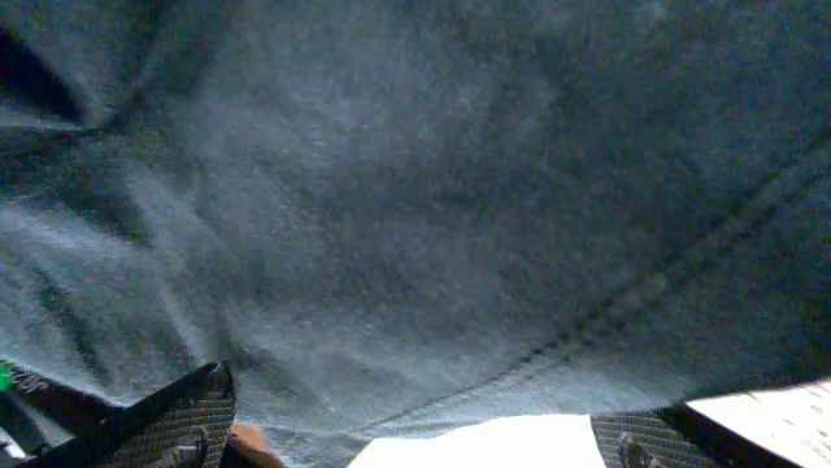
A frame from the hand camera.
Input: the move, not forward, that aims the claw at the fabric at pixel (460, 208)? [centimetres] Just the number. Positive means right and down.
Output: [+0.9, -4.3]
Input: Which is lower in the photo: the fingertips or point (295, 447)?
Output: point (295, 447)
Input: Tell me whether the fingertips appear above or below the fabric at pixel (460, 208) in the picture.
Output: below
